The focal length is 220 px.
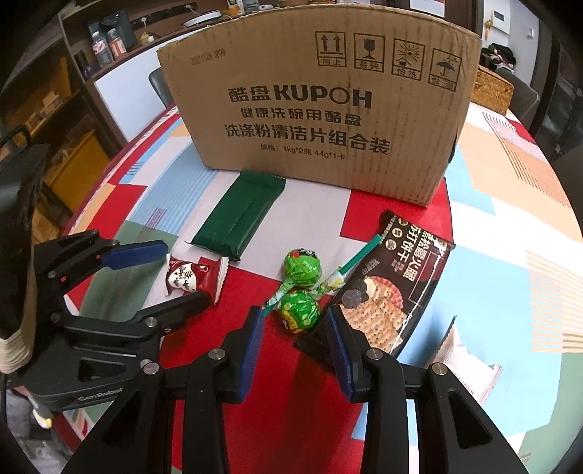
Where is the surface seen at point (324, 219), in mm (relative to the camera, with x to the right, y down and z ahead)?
(23, -25, 175)

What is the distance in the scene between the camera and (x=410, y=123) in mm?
107

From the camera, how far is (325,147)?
0.499 feet

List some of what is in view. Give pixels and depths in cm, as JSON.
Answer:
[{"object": "black cracker pack", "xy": [394, 284], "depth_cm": 12.6}, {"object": "pale wrapper", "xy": [470, 361], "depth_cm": 8.6}]

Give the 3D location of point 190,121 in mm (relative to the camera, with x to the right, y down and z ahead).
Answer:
(-96, -118, 164)

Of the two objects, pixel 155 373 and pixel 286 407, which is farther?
pixel 286 407

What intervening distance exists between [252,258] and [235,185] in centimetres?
8.0

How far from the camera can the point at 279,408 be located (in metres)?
0.112

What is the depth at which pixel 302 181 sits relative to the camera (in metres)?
0.197

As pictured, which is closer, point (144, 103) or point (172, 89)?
point (172, 89)

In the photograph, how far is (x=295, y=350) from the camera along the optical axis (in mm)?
130

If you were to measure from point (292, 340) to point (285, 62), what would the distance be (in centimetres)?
17.2

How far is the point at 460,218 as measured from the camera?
15.9cm

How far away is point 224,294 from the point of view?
154 mm

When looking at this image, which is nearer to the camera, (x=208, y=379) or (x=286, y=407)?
(x=208, y=379)

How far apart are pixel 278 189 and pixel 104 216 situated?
0.841 feet

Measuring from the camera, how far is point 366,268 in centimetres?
13.5

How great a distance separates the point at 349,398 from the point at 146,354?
0.308 feet
